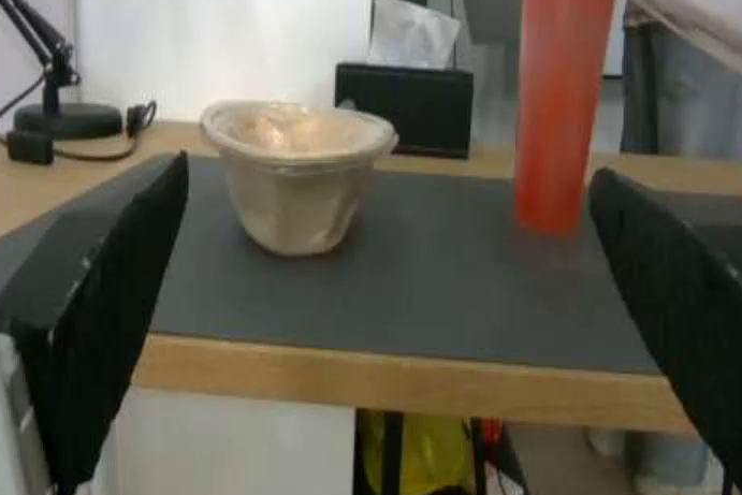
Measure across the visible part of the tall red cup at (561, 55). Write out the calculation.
Physical size: about 6.9 cm
Edges: (518, 55), (605, 56)
Size in pixels = sqrt((605 - 518)^2 + (56 - 55)^2) = 87 px
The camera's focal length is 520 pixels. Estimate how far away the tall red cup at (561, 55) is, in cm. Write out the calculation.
Distance = focal length * physical size / size in pixels = 520 * 6.9 / 87 = 41.2 cm
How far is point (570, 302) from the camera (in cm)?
34.4
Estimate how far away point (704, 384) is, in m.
0.10
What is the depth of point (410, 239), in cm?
43.6
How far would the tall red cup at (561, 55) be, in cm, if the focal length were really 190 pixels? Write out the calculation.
Distance = focal length * physical size / size in pixels = 190 * 6.9 / 87 = 15.1 cm
